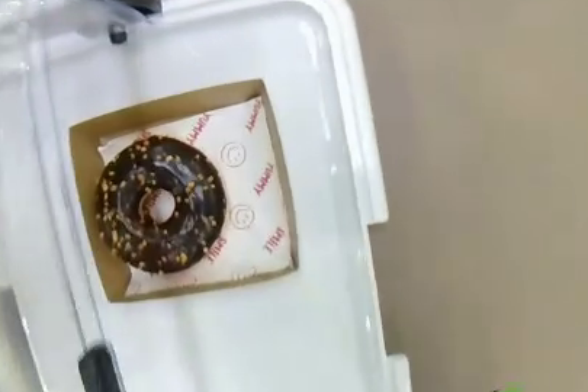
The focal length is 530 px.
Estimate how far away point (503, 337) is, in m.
0.393
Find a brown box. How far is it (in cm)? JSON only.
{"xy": [90, 134], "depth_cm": 34.6}
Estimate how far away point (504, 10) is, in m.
0.342
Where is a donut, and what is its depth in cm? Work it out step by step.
Position in the image: (158, 169)
Edge pixels: (161, 137), (161, 272)
Apparent span = 272 - 137 = 135 px
True span ≈ 9.3 cm
Distance from the camera = focal length * true span / apparent span = 530 * 9.3 / 135 = 36.5 cm
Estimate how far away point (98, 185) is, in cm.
34.9
